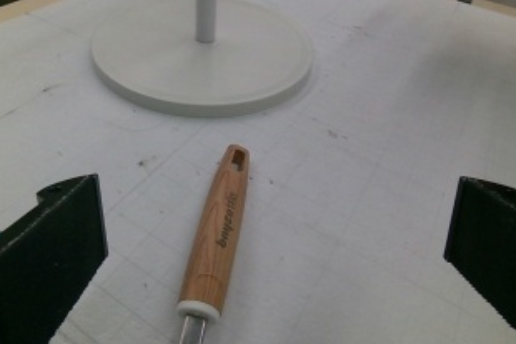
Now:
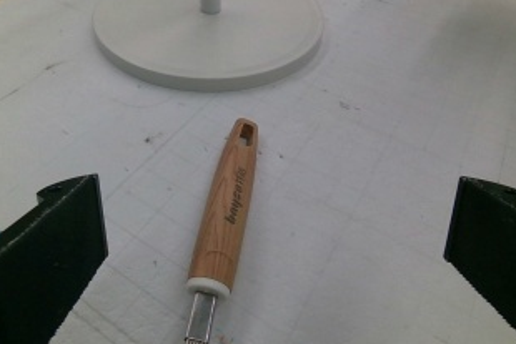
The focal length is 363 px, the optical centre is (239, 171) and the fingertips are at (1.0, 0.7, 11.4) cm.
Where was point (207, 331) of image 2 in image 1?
out of view
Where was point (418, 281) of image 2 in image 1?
[403, 307]
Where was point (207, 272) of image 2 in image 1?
[198, 296]
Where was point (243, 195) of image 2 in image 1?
[234, 219]
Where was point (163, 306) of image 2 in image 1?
[153, 329]
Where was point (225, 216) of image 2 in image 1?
[216, 240]
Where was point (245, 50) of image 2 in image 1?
[238, 79]
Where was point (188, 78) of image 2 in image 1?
[183, 104]
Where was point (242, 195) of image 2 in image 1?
[233, 219]
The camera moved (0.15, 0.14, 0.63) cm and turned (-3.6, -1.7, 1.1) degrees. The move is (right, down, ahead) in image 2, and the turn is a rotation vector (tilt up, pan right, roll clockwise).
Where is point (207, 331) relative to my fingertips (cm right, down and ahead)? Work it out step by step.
Same point in image 1: out of view, so can't triangulate
Estimated depth: about 15.4 cm
Right of the camera = (x - centre x) * depth / focal length = (207 - 239) * 15.4 / 363 = -1.4 cm
Down from the camera = (y - centre y) * depth / focal length = (331 - 171) * 15.4 / 363 = 6.8 cm
From the fingertips = (right, down, depth) - fingertips = (-1.4, 6.8, 15.4) - (1.0, 0.7, 11.4) = (-2.4, 6.1, 4.0) cm
If I closed now, would that point be between the fingertips? no
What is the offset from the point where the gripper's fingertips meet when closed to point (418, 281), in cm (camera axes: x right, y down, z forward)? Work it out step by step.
Same point in image 1: (403, 307)
Lens distortion: small
Without the rotation = (403, 307) rotated by (3.6, 1.7, -1.1) degrees = (415, 280)
Shift in x = 415 - 418 = -3 px, too small to triangulate
Estimated depth: about 18.7 cm
Right of the camera = (x - centre x) * depth / focal length = (418 - 239) * 18.7 / 363 = 9.2 cm
Down from the camera = (y - centre y) * depth / focal length = (281 - 171) * 18.7 / 363 = 5.7 cm
From the fingertips = (right, down, depth) - fingertips = (9.2, 5.7, 18.7) - (1.0, 0.7, 11.4) = (8.2, 5.0, 7.3) cm
If I closed now, would that point be between the fingertips? no
